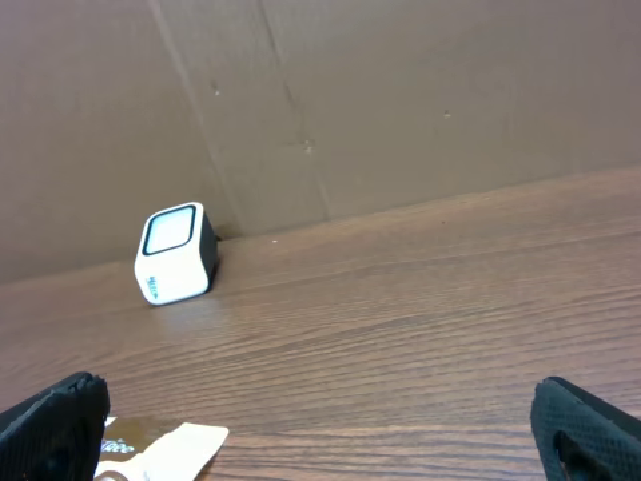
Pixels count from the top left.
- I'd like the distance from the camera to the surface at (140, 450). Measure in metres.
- 0.329 m.
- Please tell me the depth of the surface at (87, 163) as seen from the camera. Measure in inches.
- 27.9 in.
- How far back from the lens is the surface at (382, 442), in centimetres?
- 29.4 cm.
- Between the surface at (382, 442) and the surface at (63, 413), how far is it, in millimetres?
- 255 mm.
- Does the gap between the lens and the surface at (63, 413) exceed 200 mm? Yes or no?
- No.
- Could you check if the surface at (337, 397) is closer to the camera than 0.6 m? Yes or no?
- Yes.
